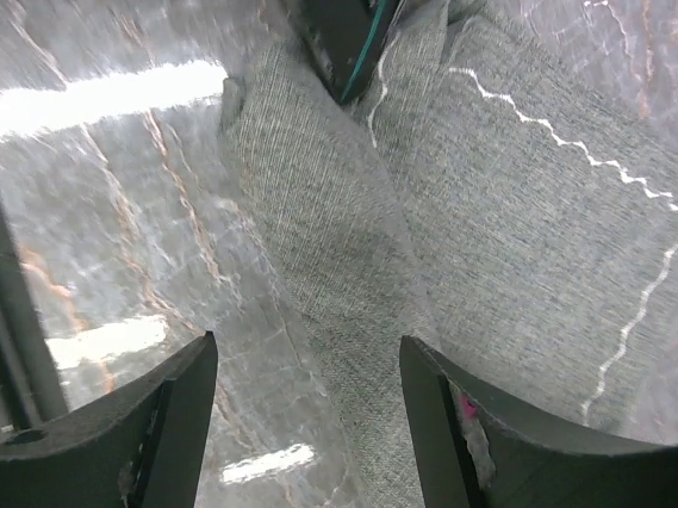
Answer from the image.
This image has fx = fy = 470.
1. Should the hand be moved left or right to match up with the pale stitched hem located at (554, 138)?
right
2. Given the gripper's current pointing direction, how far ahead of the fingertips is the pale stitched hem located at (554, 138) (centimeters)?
11.4
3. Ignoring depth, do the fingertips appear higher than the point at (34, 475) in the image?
yes
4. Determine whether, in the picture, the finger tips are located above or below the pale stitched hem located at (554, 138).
below
